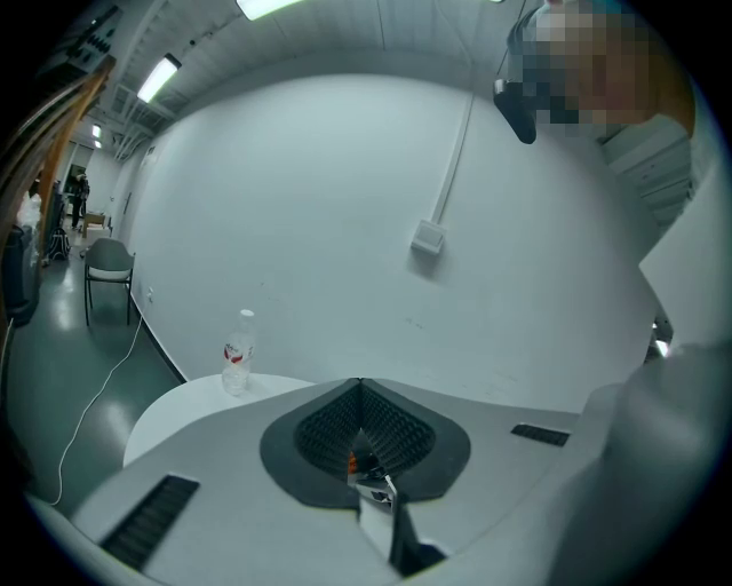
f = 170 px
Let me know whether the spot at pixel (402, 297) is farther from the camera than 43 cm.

Yep

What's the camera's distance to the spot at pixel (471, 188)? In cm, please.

49.7 cm

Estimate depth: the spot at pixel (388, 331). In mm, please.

562 mm

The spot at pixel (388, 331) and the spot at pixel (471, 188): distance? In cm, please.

58.3 cm

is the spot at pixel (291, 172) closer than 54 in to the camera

Yep

